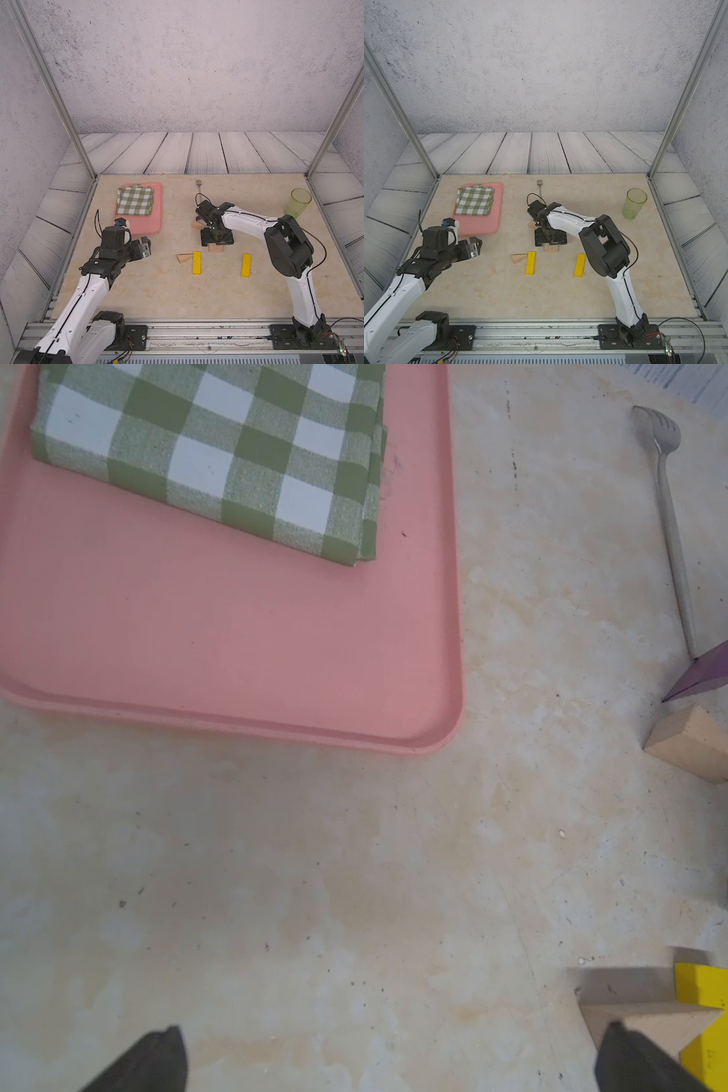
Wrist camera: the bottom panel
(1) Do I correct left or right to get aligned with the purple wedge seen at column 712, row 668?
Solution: Looks like right.
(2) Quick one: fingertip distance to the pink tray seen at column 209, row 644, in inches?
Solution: The gap is 7 in.
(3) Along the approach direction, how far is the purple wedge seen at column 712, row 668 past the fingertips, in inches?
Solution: Something like 9 in.
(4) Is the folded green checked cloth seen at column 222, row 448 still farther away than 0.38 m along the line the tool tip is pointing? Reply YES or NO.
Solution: NO.
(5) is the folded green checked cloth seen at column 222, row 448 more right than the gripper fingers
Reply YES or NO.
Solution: NO.
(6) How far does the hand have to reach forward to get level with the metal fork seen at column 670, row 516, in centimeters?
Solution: 34 cm from the fingertips.
